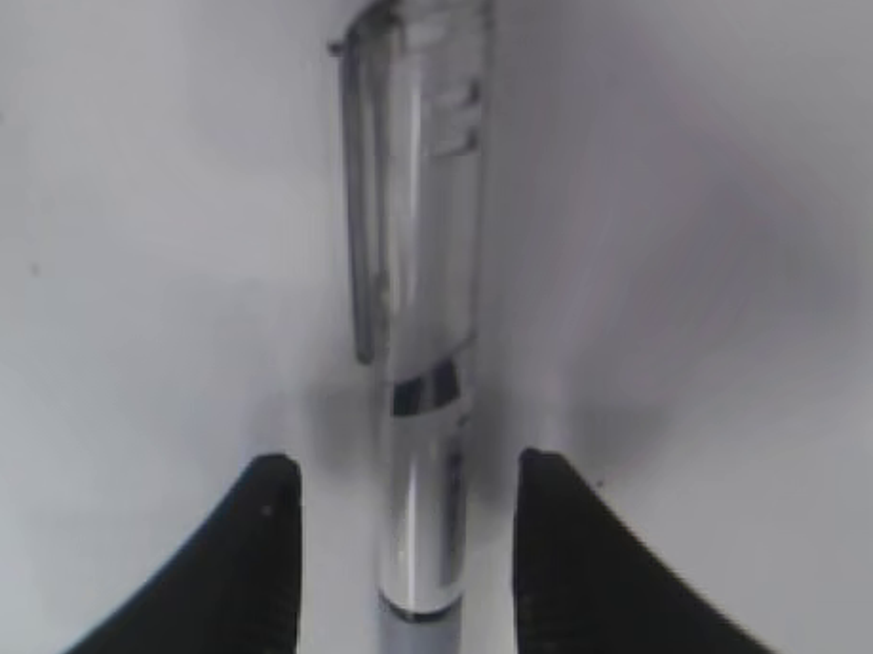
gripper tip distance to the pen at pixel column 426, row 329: 3 centimeters.
